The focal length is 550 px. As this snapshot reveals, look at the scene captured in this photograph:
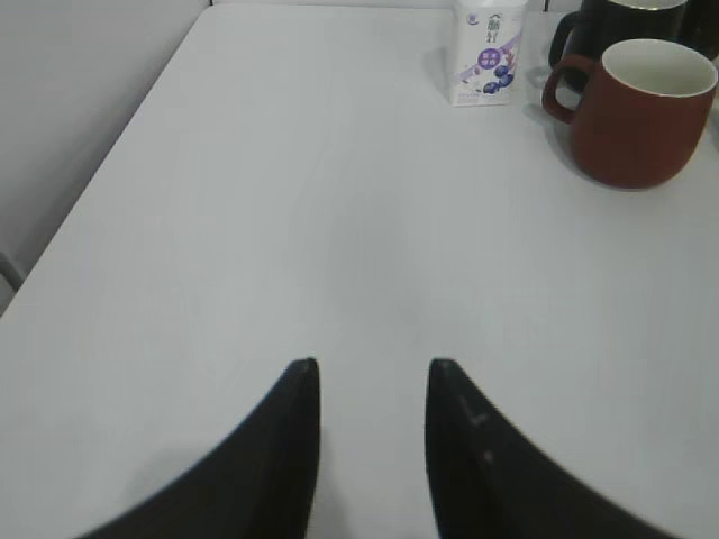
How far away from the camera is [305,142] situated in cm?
47.9

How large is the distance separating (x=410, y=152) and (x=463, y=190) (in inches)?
2.47

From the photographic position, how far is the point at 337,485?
0.280 meters

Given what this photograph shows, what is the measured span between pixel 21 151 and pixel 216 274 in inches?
7.82

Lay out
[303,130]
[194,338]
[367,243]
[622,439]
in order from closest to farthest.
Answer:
1. [622,439]
2. [194,338]
3. [367,243]
4. [303,130]

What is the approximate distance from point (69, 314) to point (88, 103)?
0.230m

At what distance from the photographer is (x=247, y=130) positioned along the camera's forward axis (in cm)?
49.2

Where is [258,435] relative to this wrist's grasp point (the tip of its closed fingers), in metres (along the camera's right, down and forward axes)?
(-0.018, -0.007, -0.034)

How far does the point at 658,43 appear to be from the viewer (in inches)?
16.57

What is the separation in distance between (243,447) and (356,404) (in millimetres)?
236

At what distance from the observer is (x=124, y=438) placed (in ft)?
0.983

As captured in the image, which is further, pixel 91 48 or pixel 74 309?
pixel 91 48

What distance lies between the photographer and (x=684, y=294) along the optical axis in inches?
14.13

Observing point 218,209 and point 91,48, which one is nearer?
point 218,209

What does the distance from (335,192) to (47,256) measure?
0.691 ft

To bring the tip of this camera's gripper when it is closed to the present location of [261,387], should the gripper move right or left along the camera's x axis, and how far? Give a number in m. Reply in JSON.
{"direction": "left", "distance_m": 0.059}

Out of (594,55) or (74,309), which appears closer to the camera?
(74,309)

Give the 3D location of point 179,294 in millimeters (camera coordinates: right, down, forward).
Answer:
(-119, 30, 366)

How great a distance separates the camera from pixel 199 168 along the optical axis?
0.456m

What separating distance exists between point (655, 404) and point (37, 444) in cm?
33.6

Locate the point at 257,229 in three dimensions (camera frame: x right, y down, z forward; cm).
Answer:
(-7.5, -1.4, 40.7)

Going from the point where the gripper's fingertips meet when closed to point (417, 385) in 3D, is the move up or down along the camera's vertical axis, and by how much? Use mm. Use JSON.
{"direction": "down", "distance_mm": 43}

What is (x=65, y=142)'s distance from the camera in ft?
1.567

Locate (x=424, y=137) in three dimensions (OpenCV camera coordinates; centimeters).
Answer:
(5.6, -9.7, 48.1)

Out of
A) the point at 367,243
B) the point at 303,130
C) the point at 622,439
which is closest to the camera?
the point at 622,439

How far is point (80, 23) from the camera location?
47.6cm

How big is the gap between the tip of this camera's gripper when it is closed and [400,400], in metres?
0.199
